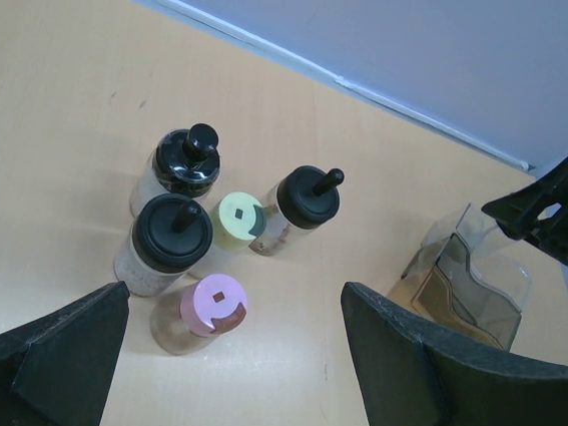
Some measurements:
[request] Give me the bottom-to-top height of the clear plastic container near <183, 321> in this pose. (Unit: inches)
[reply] 4.2 in
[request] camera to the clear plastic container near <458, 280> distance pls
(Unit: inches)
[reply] 20.7 in
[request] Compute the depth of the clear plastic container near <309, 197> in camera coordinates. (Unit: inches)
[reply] 15.0 in
